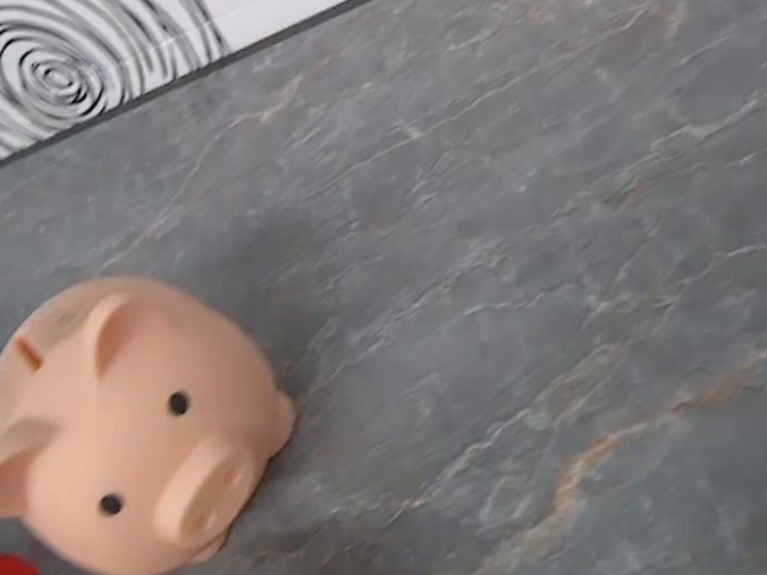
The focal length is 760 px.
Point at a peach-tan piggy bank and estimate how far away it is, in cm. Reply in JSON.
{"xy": [136, 415], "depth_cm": 26.1}
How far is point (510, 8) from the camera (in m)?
0.408
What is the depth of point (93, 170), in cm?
53.4
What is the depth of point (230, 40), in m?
0.561
